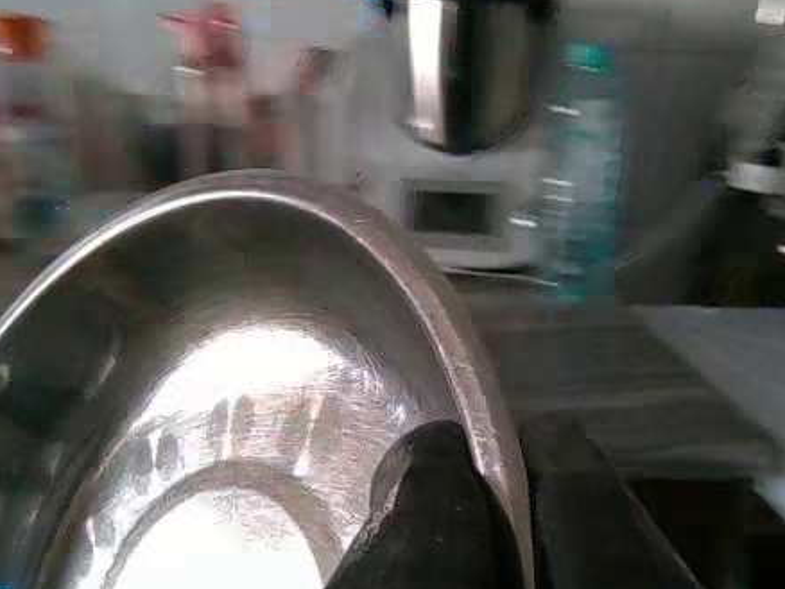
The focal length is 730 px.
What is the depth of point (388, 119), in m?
0.800
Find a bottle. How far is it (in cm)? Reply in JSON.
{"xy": [583, 178], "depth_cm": 64.8}
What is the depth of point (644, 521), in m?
0.070
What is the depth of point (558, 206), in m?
0.667
